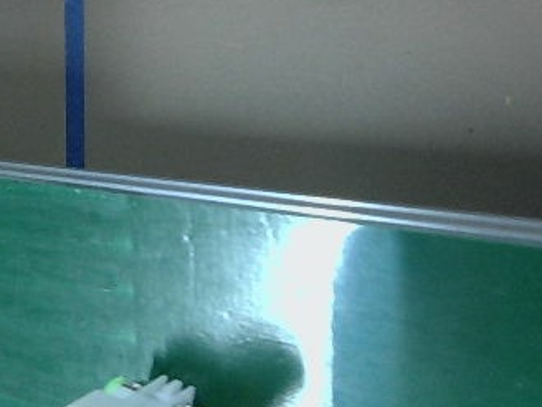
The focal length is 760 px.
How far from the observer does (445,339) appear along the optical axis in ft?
0.607

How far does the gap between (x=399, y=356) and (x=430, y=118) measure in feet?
0.288

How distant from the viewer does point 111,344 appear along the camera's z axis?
0.235m

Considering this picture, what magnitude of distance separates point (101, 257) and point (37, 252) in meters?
0.027

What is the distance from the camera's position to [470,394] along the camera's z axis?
18.4cm

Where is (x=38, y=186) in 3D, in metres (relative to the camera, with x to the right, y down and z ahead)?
(-0.074, -0.006, 0.239)

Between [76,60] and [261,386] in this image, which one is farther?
[76,60]

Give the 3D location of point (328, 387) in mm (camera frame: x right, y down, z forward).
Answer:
(15, 48, 201)

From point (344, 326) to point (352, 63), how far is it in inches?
3.88

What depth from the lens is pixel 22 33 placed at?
32.2cm

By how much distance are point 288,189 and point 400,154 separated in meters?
0.043

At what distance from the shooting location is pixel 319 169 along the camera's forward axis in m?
0.268

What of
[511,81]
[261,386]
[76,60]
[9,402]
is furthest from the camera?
[76,60]

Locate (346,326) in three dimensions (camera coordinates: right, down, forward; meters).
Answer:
(0.019, 0.031, 0.196)

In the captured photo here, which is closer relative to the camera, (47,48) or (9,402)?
(9,402)

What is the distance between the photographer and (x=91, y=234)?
232mm

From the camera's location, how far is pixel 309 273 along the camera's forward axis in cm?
19.9

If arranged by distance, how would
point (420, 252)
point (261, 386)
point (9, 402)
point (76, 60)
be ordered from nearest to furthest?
1. point (420, 252)
2. point (261, 386)
3. point (9, 402)
4. point (76, 60)

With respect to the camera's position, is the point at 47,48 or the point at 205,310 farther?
the point at 47,48

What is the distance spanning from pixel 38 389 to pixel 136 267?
64mm

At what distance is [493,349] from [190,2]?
6.63 inches

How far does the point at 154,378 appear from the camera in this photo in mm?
228

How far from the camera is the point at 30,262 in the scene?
247mm
